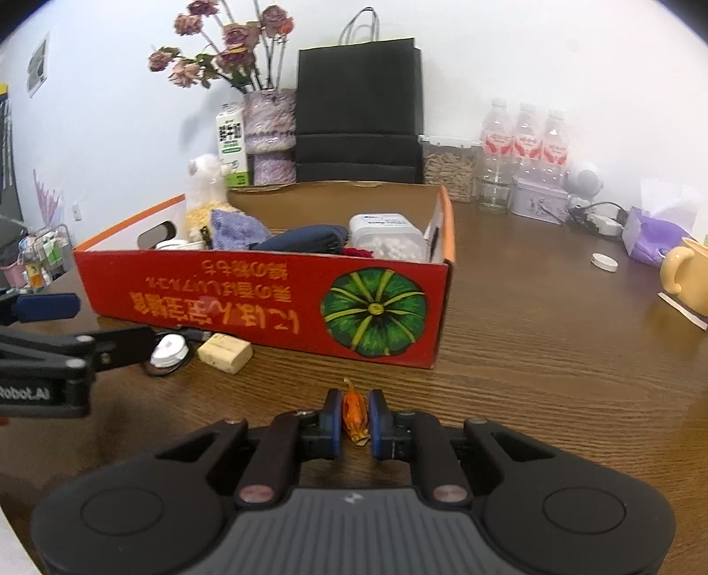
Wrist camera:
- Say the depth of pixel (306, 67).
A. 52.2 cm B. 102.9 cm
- A. 52.2 cm
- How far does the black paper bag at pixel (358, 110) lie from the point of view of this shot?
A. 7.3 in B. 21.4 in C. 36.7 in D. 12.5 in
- B. 21.4 in
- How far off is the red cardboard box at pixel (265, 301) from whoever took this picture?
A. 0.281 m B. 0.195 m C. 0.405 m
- B. 0.195 m
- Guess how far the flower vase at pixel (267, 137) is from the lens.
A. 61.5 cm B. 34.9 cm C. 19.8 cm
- A. 61.5 cm
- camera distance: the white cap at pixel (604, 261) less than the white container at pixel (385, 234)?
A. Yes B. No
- B. No
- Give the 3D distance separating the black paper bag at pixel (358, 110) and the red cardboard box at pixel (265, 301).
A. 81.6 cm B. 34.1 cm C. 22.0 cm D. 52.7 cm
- D. 52.7 cm
